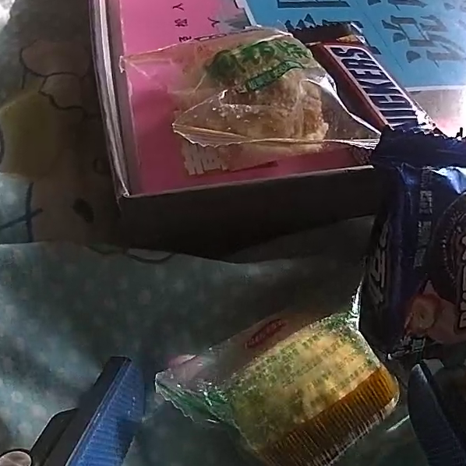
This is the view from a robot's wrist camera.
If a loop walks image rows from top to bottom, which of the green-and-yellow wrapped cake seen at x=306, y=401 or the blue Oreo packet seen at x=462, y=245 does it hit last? The green-and-yellow wrapped cake
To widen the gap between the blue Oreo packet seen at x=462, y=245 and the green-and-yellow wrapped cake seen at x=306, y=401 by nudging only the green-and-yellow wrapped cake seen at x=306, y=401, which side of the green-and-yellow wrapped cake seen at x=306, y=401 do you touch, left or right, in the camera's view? Right
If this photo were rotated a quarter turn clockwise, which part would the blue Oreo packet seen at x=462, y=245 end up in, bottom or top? Bottom
